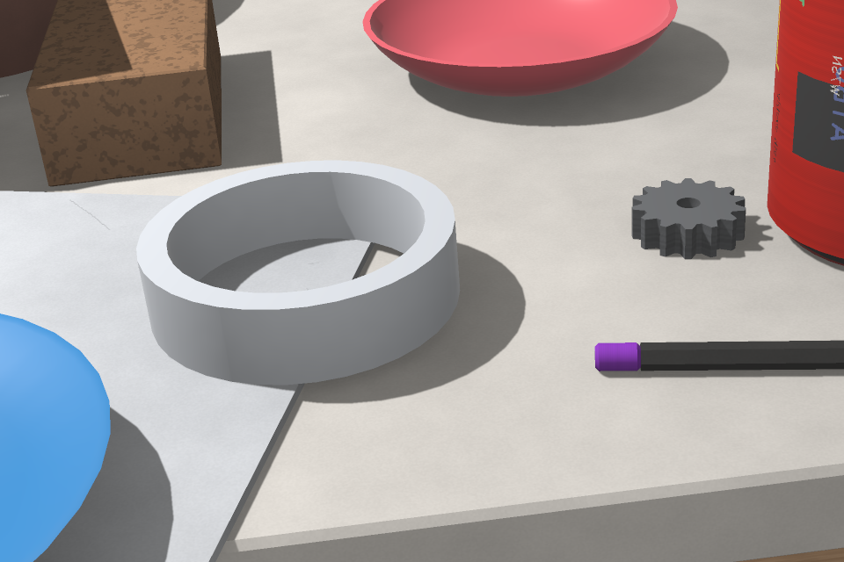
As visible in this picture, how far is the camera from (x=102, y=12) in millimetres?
544

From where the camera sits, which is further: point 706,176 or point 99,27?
point 99,27

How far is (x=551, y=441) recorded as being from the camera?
1.103 feet

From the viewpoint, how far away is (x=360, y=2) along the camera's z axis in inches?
25.90

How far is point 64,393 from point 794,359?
189mm

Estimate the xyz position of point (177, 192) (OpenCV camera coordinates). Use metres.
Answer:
(-0.089, -0.032, 0.481)

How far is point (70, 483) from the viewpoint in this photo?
0.30m

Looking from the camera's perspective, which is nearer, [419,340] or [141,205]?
[419,340]

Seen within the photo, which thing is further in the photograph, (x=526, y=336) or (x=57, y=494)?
(x=526, y=336)

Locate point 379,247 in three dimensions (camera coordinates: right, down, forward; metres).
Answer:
(-0.014, -0.011, 0.433)

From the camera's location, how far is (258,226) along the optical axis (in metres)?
0.43

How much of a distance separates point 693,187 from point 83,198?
0.21 m

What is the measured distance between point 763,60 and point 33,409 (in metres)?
0.34

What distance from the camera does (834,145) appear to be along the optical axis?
37.9cm

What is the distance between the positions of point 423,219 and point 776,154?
11.0 centimetres

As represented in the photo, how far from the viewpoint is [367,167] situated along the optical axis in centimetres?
42.3

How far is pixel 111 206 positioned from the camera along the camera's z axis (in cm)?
46.8
